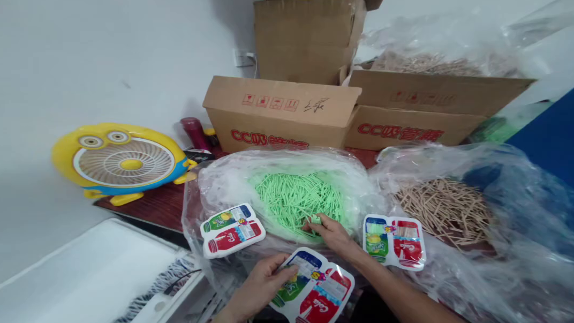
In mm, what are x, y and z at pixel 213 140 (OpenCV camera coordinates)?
(-338, -130, 788)

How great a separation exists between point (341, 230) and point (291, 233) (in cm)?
12.6

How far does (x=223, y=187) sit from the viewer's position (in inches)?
18.74

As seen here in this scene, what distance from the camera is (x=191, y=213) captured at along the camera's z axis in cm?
48.5

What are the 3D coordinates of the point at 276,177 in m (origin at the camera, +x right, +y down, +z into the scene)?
(-0.032, 0.067, 0.524)

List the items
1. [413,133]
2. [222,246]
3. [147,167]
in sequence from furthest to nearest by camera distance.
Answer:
[413,133]
[147,167]
[222,246]

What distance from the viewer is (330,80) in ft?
2.554

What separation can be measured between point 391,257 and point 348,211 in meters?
0.148

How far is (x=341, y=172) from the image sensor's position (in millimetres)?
434

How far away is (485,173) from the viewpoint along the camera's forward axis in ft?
1.595

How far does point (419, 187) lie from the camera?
49.2 centimetres

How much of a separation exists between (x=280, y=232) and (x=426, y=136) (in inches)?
28.58

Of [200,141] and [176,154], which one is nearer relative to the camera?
[176,154]

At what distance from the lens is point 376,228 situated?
15.13 inches

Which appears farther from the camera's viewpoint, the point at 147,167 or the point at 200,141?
the point at 200,141

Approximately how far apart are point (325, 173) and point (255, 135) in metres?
0.290

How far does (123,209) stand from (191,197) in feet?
0.710

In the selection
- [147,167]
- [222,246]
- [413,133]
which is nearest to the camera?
[222,246]

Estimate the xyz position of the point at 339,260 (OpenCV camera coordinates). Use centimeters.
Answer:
(11.6, 29.0, 35.8)

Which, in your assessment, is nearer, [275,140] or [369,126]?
[275,140]

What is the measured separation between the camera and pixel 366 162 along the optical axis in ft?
2.286

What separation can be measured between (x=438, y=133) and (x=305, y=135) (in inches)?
21.94

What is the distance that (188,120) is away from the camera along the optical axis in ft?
2.124
